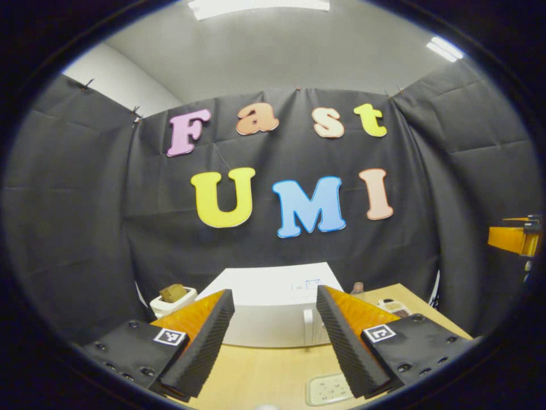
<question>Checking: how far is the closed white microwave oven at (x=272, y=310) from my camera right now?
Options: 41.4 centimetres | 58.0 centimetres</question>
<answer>41.4 centimetres</answer>
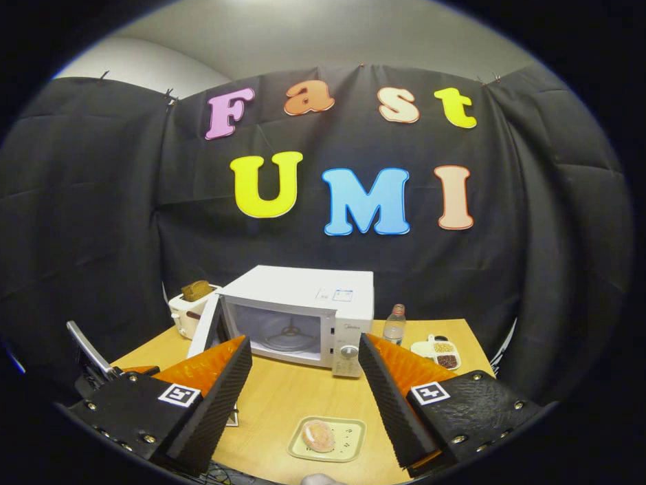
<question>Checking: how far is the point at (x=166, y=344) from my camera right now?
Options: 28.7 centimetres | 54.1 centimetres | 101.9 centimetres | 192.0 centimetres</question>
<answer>54.1 centimetres</answer>
